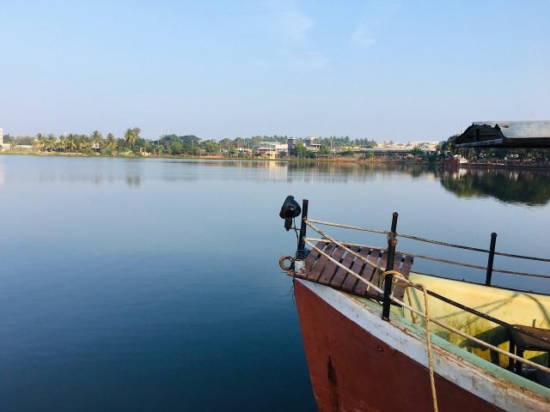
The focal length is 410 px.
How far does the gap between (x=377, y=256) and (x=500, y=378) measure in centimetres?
279

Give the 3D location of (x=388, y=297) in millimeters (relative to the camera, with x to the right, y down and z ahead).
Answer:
(1287, 1035, 4598)

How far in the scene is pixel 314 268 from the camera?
5.74 meters

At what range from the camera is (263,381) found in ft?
25.9

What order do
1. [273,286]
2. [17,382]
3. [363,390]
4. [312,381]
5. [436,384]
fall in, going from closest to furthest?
[436,384] → [363,390] → [312,381] → [17,382] → [273,286]

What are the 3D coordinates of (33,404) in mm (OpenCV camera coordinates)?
(-4163, 3424, 7000)

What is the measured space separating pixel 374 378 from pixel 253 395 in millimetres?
3298

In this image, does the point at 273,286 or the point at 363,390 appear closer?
the point at 363,390

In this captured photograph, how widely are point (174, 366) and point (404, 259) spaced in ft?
16.7

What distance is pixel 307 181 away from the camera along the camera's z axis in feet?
197

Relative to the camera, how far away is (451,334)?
6539mm

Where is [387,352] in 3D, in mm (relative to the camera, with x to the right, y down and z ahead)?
(1291, 1687, 4684)

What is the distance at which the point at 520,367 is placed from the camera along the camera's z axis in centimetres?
561

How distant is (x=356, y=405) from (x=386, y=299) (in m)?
1.81

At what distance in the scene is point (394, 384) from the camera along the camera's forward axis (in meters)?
4.71

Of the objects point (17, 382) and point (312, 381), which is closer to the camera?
point (312, 381)

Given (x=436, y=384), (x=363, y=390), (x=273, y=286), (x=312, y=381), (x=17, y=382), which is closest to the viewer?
(x=436, y=384)

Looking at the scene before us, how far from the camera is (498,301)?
6250mm

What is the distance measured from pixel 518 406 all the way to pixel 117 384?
22.1 feet

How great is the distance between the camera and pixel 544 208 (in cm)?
3441

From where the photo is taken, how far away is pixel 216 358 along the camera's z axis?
341 inches

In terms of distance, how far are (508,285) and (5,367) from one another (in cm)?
1463

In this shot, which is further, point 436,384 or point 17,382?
point 17,382
